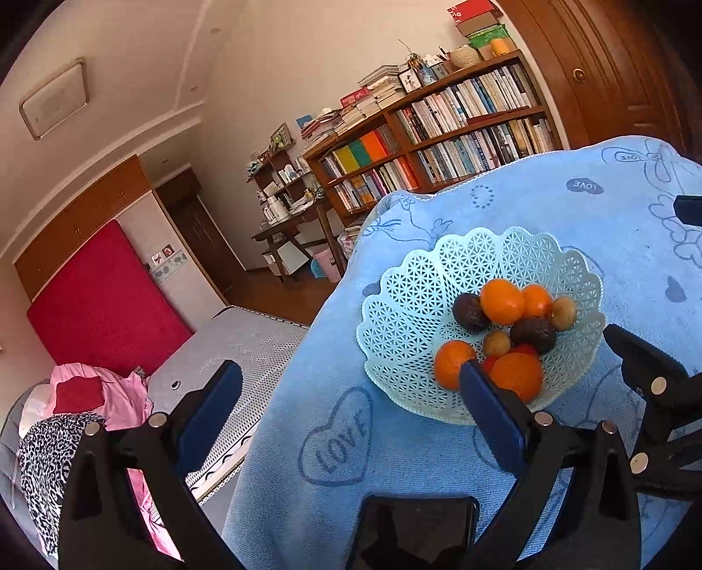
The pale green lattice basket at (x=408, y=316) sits 27 centimeters from the camera.
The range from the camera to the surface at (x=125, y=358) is 217 centimeters.
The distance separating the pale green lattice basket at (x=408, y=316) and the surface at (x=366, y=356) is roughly 8 centimeters.
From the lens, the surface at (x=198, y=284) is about 316 centimeters away.
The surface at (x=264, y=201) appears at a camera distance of 272 centimeters.
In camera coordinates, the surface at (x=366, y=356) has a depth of 21 centimeters.
